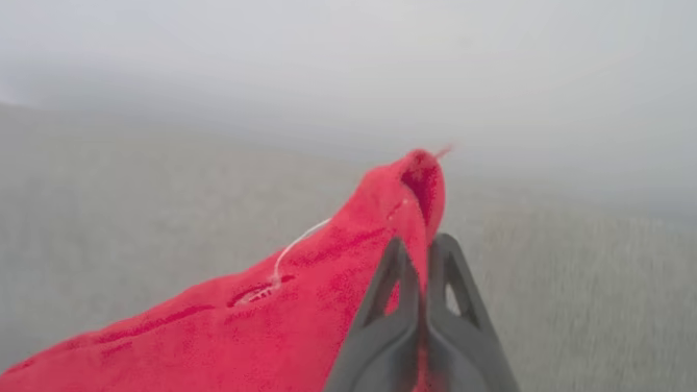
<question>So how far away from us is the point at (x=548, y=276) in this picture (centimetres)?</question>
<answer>26 cm or so.</answer>
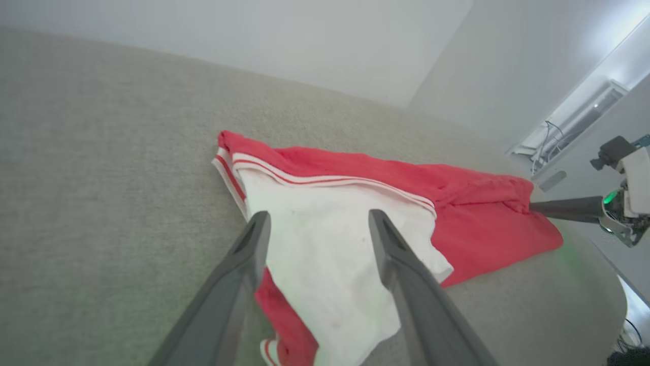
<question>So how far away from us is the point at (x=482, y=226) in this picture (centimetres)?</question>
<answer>28 cm or so.</answer>
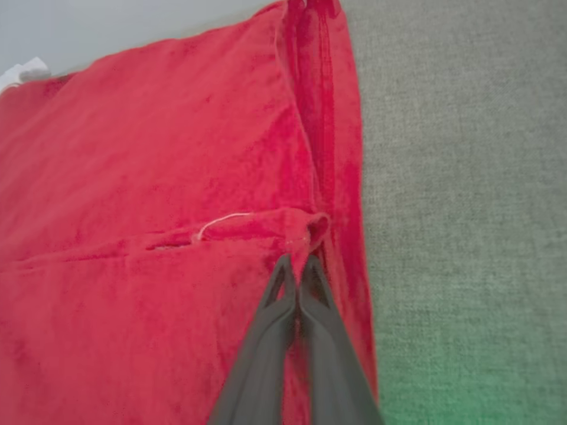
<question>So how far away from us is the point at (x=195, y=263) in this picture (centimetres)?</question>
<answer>13 cm or so.</answer>
